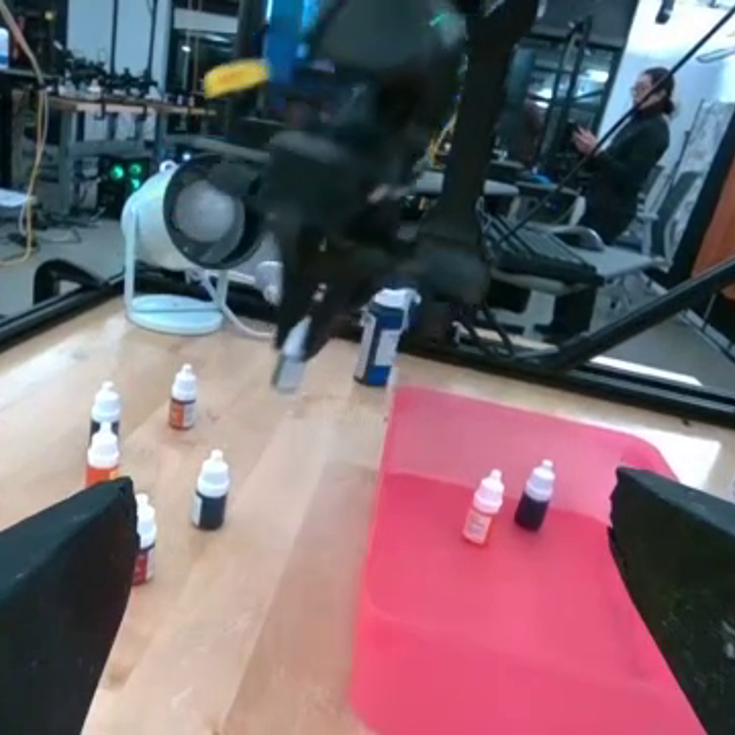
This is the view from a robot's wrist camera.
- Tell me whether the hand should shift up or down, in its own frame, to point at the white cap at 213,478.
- down
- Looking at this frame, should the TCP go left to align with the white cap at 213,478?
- yes
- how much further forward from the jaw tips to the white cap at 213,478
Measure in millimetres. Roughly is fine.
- 239mm
